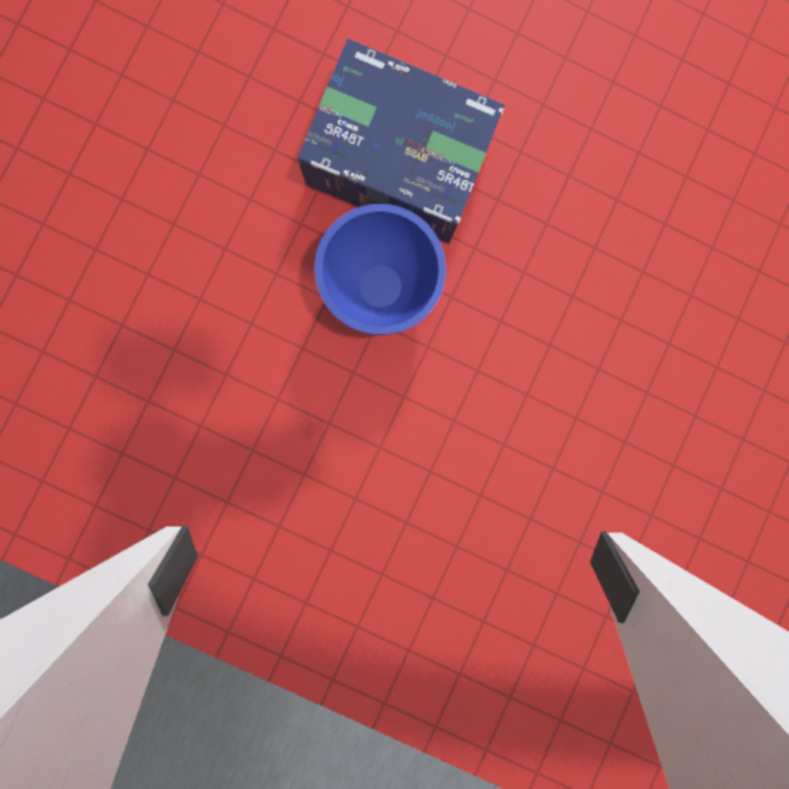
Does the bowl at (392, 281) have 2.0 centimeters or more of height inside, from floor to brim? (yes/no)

yes

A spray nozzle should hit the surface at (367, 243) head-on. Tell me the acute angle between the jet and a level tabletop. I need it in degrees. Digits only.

38

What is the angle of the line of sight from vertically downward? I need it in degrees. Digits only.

3

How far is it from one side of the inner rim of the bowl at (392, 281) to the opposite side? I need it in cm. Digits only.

7.7

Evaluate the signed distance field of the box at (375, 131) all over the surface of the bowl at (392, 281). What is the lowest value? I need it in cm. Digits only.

0.7

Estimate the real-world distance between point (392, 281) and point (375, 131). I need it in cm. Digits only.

9.9

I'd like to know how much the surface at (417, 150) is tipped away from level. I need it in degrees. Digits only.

0

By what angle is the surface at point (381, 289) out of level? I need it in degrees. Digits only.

0

